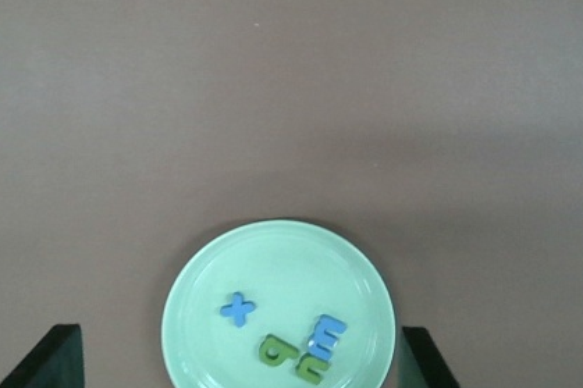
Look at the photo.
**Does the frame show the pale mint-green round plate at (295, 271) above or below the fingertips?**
above

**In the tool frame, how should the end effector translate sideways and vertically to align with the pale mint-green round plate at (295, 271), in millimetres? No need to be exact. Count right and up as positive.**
[29, -70]

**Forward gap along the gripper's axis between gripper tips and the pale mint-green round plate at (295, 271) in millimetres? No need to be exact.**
310

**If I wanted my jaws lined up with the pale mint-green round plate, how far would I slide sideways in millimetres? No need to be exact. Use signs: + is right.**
29

